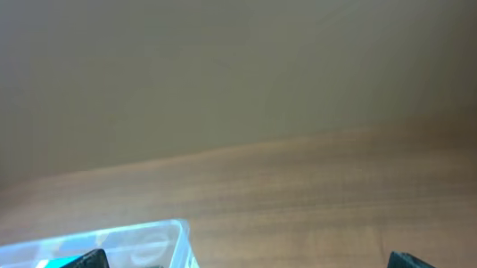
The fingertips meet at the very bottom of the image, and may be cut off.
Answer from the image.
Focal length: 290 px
How much approach distance remains between the fingertips and the container at x=148, y=245 in centimeters? Reply in plain English.
=> 22.5 centimetres from the fingertips.
What lateral offset separates the container at x=148, y=245 from the gripper's fingertips in centimeters? Reply in plain English.
=> 14.3 centimetres left, more or less.
